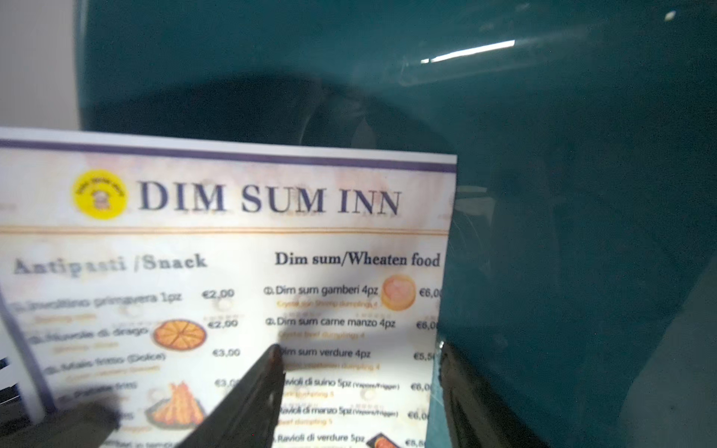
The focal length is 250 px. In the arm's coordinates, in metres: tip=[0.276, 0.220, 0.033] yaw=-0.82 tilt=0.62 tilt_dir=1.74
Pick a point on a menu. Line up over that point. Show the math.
Menu: pixel (182, 254)
Where the gripper would land: (361, 361)
Gap right in the image ≈ -0.047 m
Gap up in the image ≈ 0.041 m
Image right, in the arm's axes = (cos(yaw), sin(yaw)) = (cos(-0.82), sin(-0.82)) = (0.682, -0.731)
Image up, in the arm's axes = (-sin(yaw), cos(yaw)) = (0.731, 0.682)
Move = gap right × image right + gap up × image up = -0.047 × (0.682, -0.731) + 0.041 × (0.731, 0.682) = (-0.002, 0.062) m
Goal = tip + move = (0.276, 0.220) + (-0.002, 0.062) = (0.274, 0.282) m
Length of the move = √((-0.002)² + 0.062²) = 0.062 m
Lined up before moving (within 0.02 m)? 0.062 ≥ 0.02, so no
